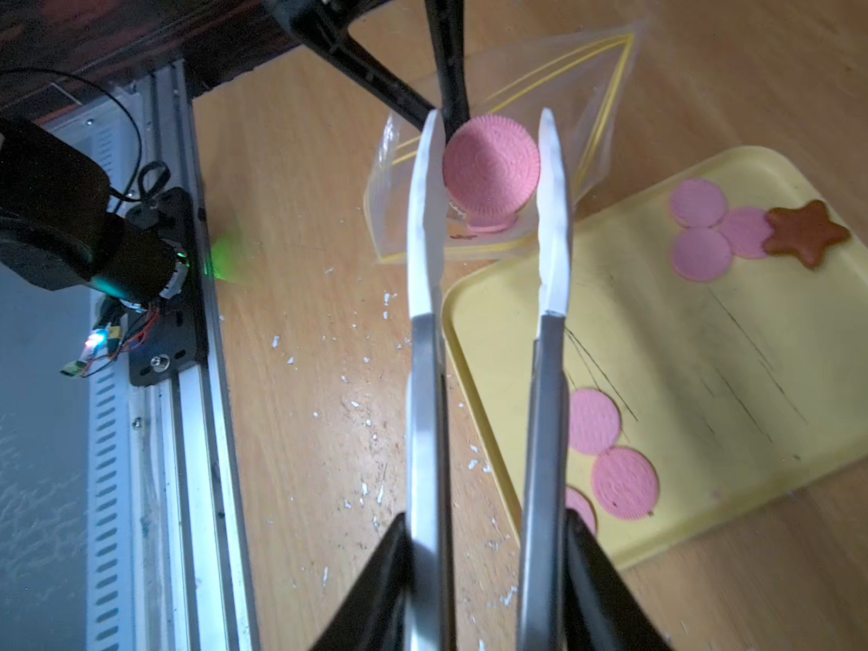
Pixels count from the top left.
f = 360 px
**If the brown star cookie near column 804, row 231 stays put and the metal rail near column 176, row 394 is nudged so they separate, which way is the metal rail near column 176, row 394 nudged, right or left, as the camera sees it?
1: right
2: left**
2

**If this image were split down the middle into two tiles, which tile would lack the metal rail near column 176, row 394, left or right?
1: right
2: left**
1

